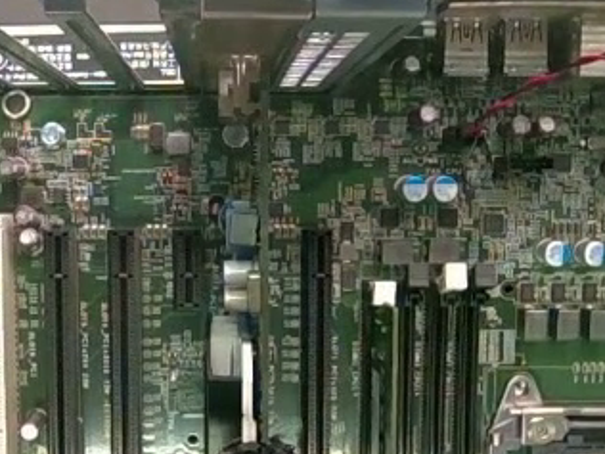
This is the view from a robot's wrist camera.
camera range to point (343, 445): 24.8 centimeters
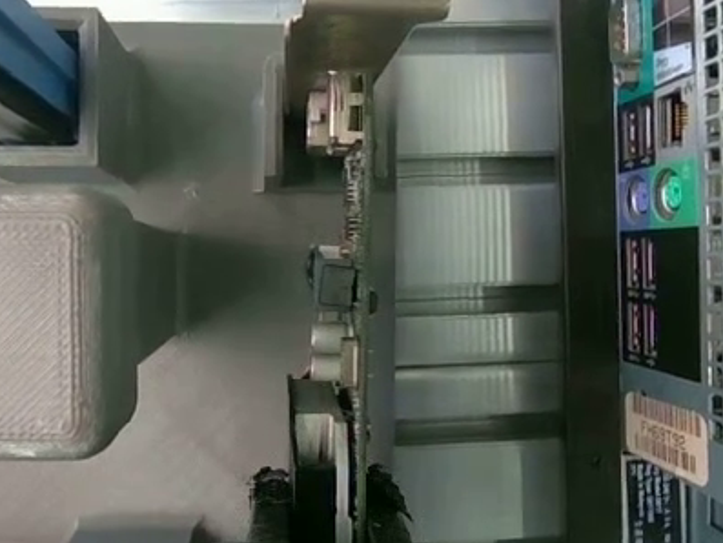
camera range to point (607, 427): 21.3 centimeters
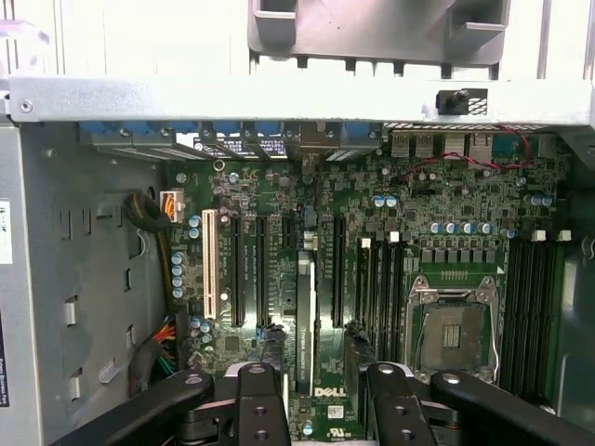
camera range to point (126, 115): 13.9 centimeters
